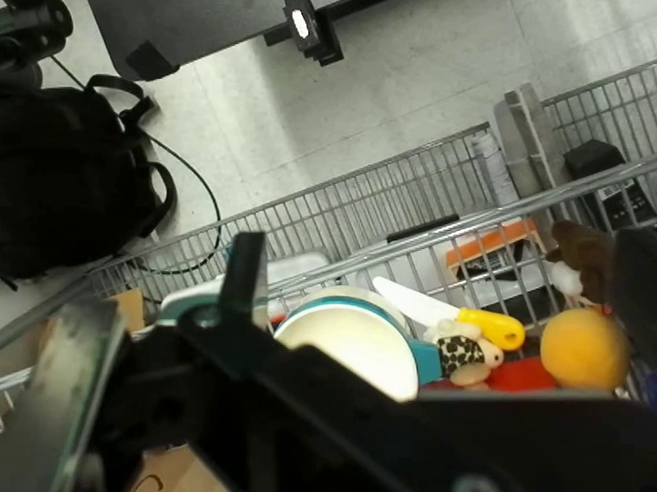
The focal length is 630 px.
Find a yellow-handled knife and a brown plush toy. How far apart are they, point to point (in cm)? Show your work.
Yellow-handled knife: pixel (504, 331), depth ≈ 51.9 cm
Brown plush toy: pixel (584, 251), depth ≈ 48.2 cm
Difference in the image plane ≈ 8.6 cm
Depth difference = 51.9 − 48.2 = 3.7 cm
Straight-line distance = √(difference in the image plane² + depth difference²) = √(8.6² + 3.7²) = 9.4 cm
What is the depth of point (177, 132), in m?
1.304
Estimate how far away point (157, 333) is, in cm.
11.7
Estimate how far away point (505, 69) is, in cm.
118.3
